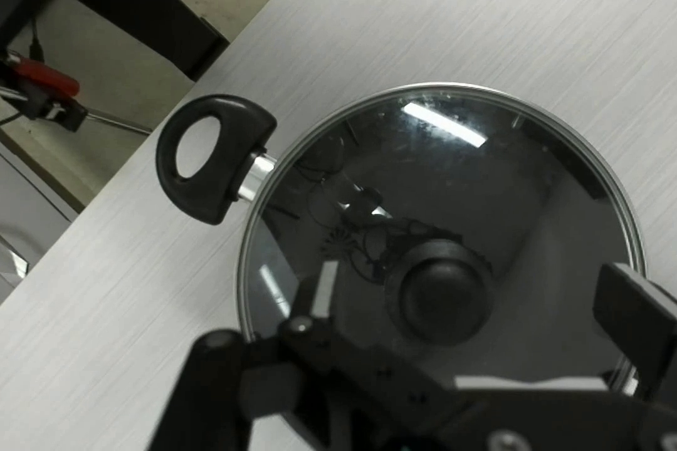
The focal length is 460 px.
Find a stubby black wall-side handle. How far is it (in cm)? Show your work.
Pixel: (201, 193)
Endpoints: (176, 205), (239, 97)
Apparent size = sqrt((239 - 176)^2 + (205 - 97)^2) = 125 px
Physical size: about 7.9 cm
Depth = focal length * physical size / apparent size = 460 * 7.9 / 125 = 29.1 cm
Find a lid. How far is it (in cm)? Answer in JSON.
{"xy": [444, 190], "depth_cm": 28.7}
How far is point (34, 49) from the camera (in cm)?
125.6
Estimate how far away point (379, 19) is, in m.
0.38
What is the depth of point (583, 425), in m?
0.09
